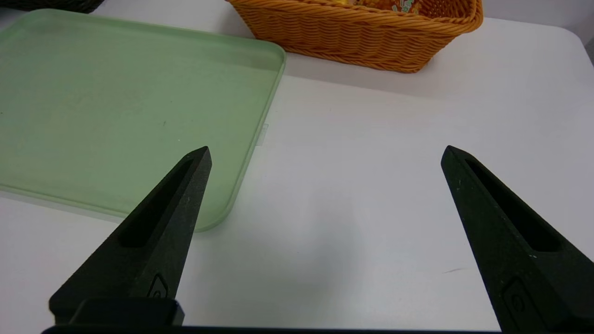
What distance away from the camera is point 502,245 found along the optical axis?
0.259 feet

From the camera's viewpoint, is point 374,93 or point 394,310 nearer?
point 394,310

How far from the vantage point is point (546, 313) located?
0.064 meters

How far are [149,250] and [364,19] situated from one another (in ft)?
1.021

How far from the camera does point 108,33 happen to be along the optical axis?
414mm

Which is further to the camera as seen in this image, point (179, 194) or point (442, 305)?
point (442, 305)

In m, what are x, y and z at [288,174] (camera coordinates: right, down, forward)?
(-0.011, 0.005, 0.299)

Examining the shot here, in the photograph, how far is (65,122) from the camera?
0.327m

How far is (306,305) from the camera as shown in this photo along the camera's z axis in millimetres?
234

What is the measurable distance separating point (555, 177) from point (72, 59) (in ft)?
1.896

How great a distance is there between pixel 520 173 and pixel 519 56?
20.8 cm

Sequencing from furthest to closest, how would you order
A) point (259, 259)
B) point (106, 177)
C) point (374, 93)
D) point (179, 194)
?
point (374, 93) > point (106, 177) > point (259, 259) > point (179, 194)

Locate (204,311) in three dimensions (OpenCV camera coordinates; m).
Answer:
(-0.073, 0.110, 0.231)

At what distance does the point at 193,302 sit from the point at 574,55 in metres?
0.568

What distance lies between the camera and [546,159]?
317 mm

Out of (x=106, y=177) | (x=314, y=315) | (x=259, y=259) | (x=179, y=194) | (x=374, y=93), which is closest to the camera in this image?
(x=179, y=194)

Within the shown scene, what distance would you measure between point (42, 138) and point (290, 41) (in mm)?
299

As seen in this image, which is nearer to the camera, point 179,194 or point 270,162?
point 179,194

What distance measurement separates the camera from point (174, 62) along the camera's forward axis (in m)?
0.384

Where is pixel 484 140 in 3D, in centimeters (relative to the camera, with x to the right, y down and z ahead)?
(20.4, -3.2, 33.0)

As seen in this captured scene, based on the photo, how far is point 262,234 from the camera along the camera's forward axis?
0.265 metres

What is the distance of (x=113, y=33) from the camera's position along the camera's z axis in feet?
1.358

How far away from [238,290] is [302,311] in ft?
0.176
